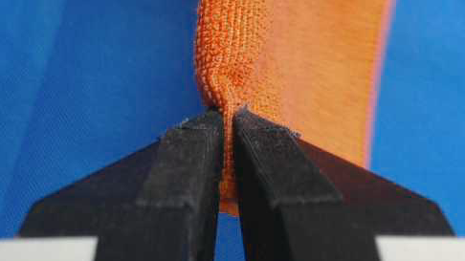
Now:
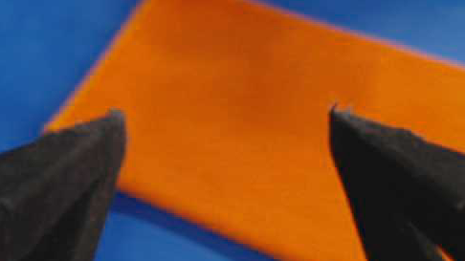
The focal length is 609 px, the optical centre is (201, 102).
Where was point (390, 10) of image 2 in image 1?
out of view
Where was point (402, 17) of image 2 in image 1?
out of view
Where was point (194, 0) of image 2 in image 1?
out of view
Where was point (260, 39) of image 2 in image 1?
out of view
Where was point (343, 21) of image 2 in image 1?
out of view
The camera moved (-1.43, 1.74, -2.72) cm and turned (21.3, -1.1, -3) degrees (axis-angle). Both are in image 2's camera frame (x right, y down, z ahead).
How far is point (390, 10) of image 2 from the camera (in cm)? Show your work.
Match in image 1: out of view, so can't triangulate
Estimated depth ≈ 38.9 cm
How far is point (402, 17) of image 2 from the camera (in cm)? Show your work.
Match in image 1: out of view, so can't triangulate
Estimated depth ≈ 38.6 cm
